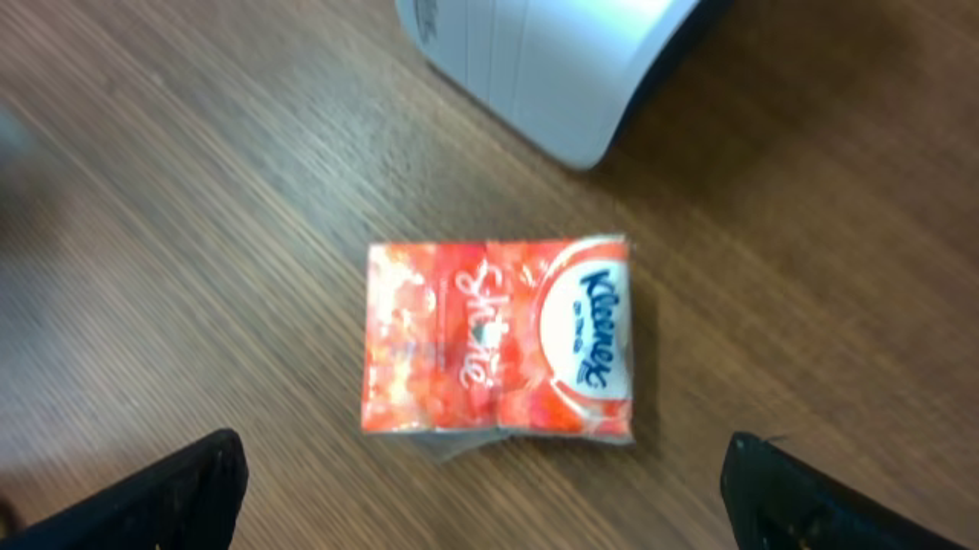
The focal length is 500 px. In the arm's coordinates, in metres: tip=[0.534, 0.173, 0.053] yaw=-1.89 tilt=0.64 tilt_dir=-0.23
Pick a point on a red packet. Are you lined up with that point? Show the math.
Red packet: pixel (500, 318)
Spot straight below the gripper: (492, 436)
Error right in the image ≈ 0.002 m
Error up in the image ≈ 0.030 m
Image right, in the arm's axes = (cos(yaw), sin(yaw)) = (cos(-1.89), sin(-1.89)) = (-0.314, -0.949)
Image up, in the arm's axes = (-sin(yaw), cos(yaw)) = (0.949, -0.314)
Move = error right · image right + error up · image up = 0.002 · (-0.314, -0.949) + 0.030 · (0.949, -0.314) = (0.028, -0.011) m
New position = tip + move = (0.534, 0.173) + (0.028, -0.011) = (0.562, 0.162) m
Distance to move = √(0.028² + (-0.011)²) = 0.030 m
Lined up (within 0.02 m)? 0.030 ≥ 0.02, so no
